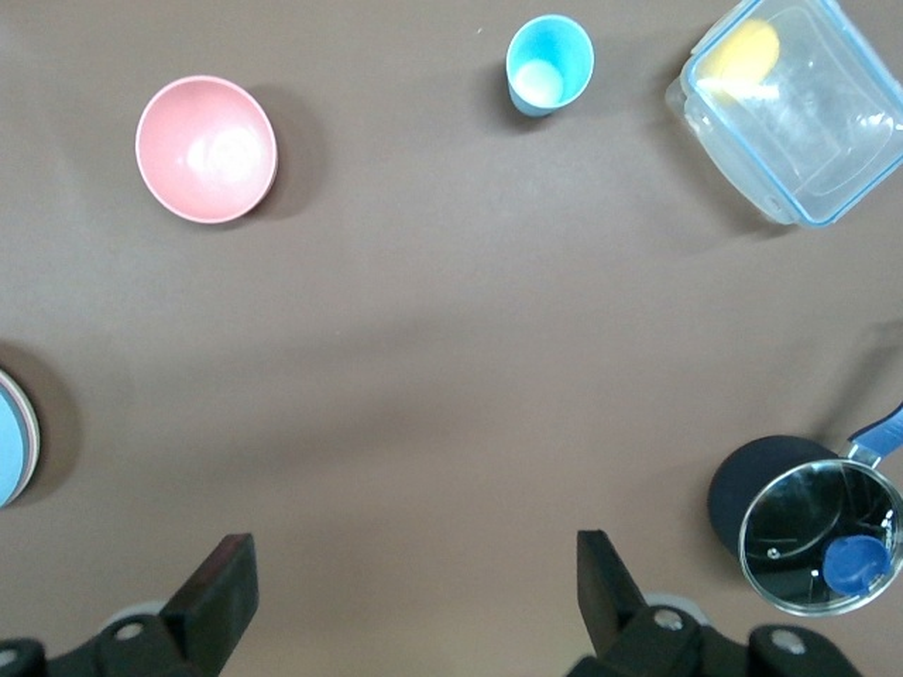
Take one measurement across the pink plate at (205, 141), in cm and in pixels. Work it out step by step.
True size ~ 13.4 cm
Opposite edges: (157, 198), (254, 101)
Size in the image = sqrt((254 - 157)**2 + (198 - 101)**2) = 137 px
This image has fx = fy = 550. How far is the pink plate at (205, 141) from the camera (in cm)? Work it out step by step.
Distance from the camera = focal length * true size / size in the image = 550 * 13.4 / 137 = 53.8 cm
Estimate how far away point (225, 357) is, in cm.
60.8
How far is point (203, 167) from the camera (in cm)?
55.5
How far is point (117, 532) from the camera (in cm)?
64.7
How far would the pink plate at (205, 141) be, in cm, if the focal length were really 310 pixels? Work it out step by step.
Distance from the camera = focal length * true size / size in the image = 310 * 13.4 / 137 = 30.3 cm
